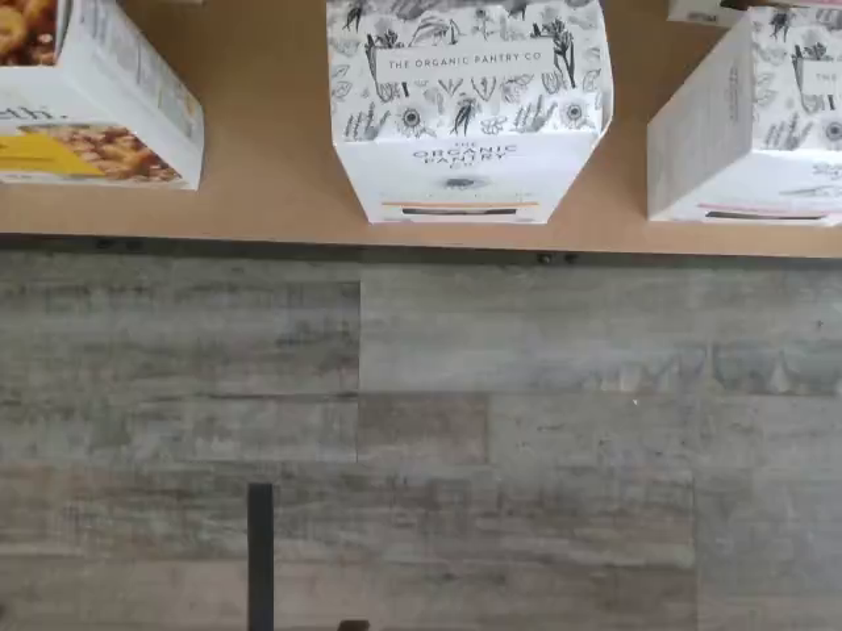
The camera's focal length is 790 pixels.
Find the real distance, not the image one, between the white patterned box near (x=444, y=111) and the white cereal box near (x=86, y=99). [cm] around 16.7cm
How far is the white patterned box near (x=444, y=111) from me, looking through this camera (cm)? around 34.6cm
